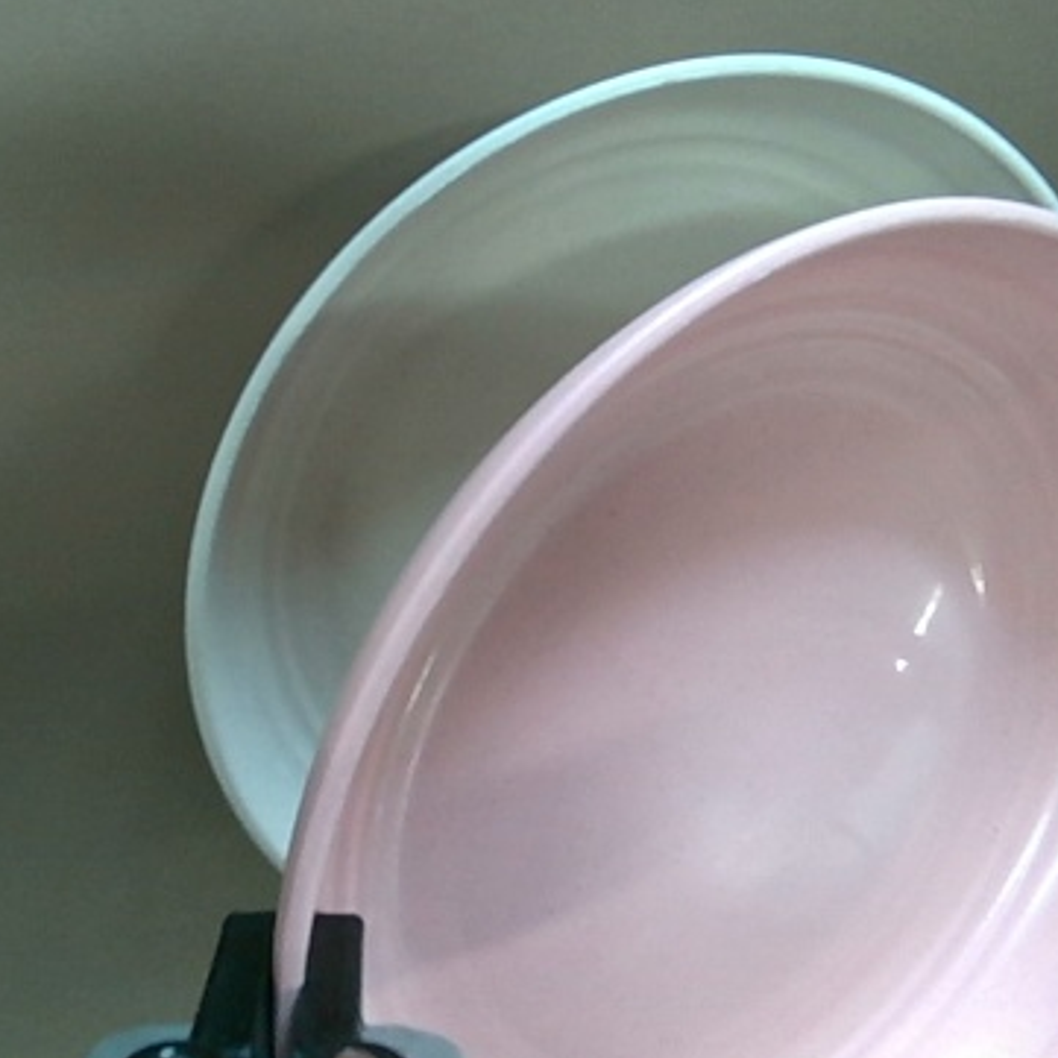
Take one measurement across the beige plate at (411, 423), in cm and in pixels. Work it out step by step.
Actual span ≈ 17.0 cm
Edges: (188, 657), (884, 73)
Apparent span = sqrt((884 - 188)^2 + (657 - 73)^2) = 909 px
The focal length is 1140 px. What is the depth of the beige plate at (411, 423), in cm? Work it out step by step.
Distance = focal length * actual span / apparent span = 1140 * 17.0 / 909 = 21.3 cm
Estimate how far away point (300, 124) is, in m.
0.196
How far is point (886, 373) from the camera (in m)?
0.172
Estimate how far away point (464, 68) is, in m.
0.199
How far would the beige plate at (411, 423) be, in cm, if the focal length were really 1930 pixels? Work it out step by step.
Distance = focal length * actual span / apparent span = 1930 * 17.0 / 909 = 36.1 cm
